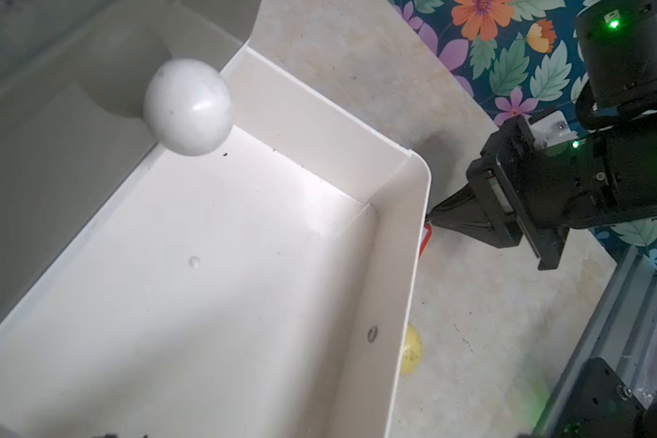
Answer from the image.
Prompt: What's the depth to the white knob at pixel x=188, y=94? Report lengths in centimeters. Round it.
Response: approximately 13 centimeters

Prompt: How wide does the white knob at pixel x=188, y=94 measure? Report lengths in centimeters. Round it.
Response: approximately 3 centimeters

